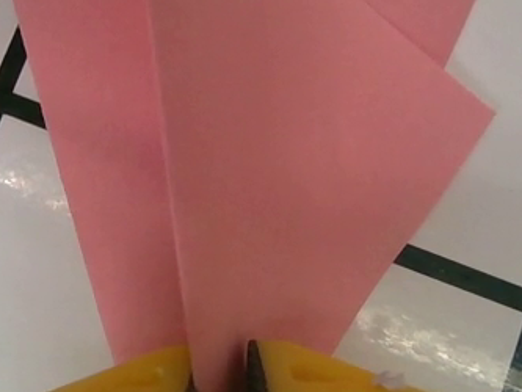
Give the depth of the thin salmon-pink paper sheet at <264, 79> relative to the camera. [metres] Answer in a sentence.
The camera is 0.102 m from the thin salmon-pink paper sheet at <264, 79>.
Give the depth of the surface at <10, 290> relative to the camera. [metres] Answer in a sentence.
The camera is 0.103 m from the surface at <10, 290>.
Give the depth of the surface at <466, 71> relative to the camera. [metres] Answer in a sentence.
The camera is 0.110 m from the surface at <466, 71>.
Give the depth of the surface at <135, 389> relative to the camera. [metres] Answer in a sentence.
The camera is 0.076 m from the surface at <135, 389>.
